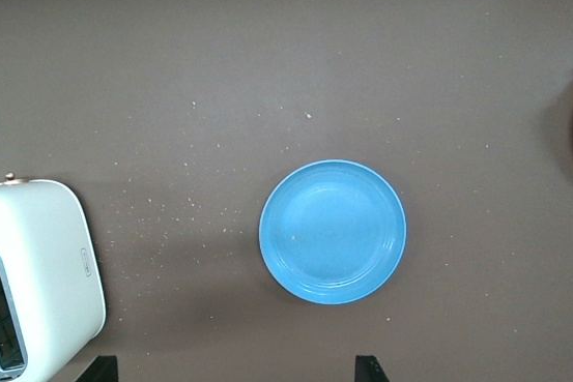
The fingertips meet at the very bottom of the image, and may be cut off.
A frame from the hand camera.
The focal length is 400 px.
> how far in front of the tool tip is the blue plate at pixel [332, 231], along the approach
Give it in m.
0.392 meters.
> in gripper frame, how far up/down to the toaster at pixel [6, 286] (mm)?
You'd move 32 millimeters down.
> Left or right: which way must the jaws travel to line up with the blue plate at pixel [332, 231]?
Right.
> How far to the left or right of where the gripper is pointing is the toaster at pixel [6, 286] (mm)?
It's 246 millimeters left.
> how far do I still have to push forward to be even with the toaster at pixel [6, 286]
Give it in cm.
23.1 centimeters along the approach axis.
